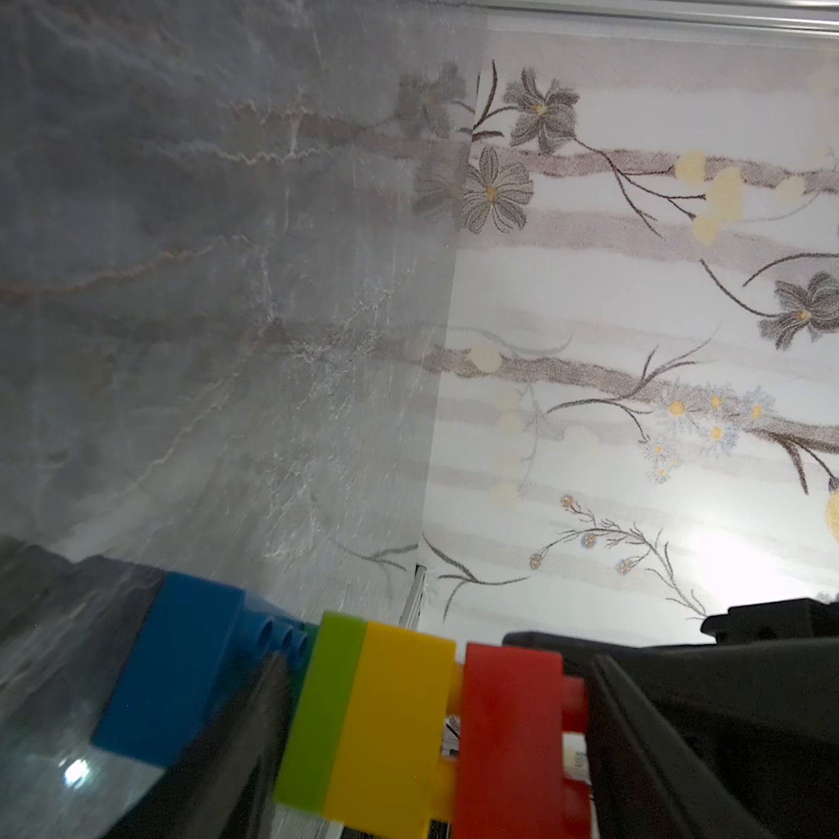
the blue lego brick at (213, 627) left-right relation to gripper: Left.
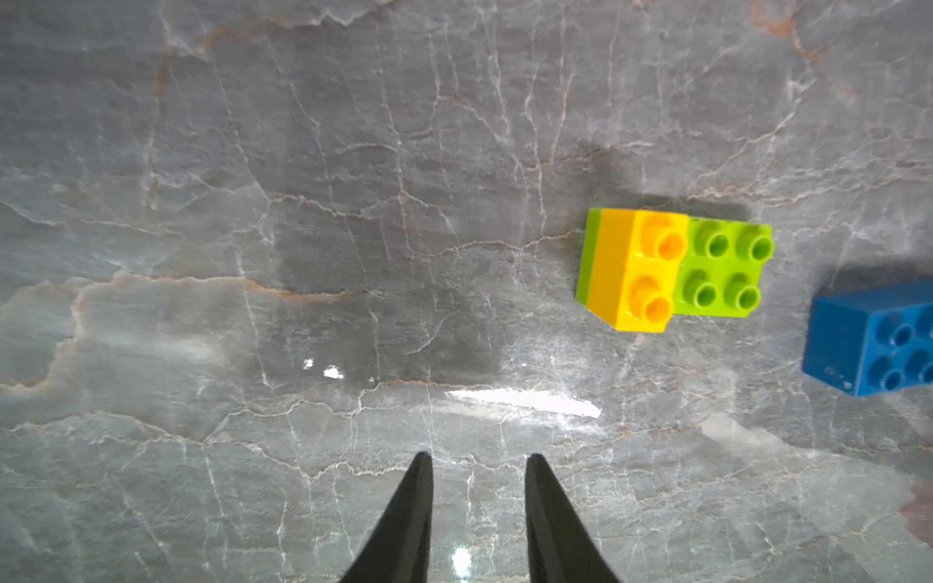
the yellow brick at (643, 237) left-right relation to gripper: Right.
